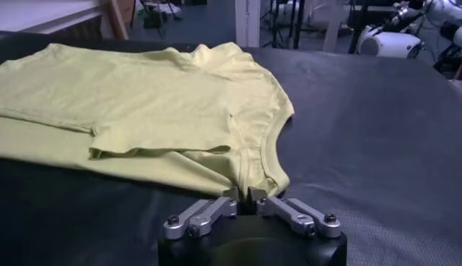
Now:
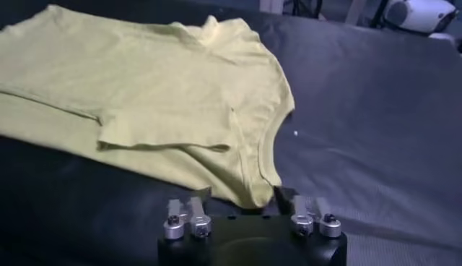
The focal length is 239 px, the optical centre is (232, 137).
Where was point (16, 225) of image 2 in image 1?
out of view
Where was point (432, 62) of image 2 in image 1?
[409, 80]
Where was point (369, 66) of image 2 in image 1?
[345, 88]
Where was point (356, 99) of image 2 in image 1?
[334, 122]
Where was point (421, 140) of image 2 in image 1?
[415, 164]
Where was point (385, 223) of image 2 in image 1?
out of view
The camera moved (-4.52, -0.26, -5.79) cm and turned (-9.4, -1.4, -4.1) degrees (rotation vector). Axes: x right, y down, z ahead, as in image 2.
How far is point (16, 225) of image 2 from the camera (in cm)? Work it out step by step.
In image 1: out of view, so can't triangulate
Depth by eye ≈ 24.5 cm
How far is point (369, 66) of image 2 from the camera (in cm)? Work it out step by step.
In image 1: (345, 88)
Lens distortion: small
With the camera's turn undone = (345, 88) rotated by (9.4, 1.4, 4.1) degrees = (363, 54)
Shift in y = 54 − 66 = -12 px
Pixels from centre = 54 − 137 = -83 px
Depth = (focal length × move down − pixels from centre × move ahead) ÷ shift = (239 × (-0.26) − (-83) × (-5.79)) ÷ (-12) = (-62.14 − 480.57) ÷ (-12) = -542.71 ÷ (-12) = 45.2 cm
